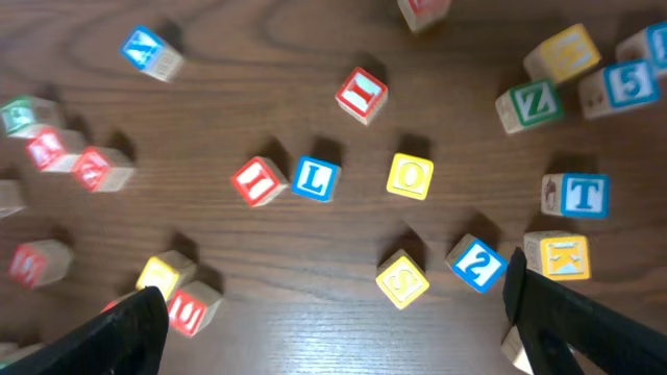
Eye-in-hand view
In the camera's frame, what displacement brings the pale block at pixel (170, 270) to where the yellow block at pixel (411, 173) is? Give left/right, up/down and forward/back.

right: 19.4 cm; up: 8.0 cm; back: 3.0 cm

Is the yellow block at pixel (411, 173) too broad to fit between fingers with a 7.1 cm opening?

no

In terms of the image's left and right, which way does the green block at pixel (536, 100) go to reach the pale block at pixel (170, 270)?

left

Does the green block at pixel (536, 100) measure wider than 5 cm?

no

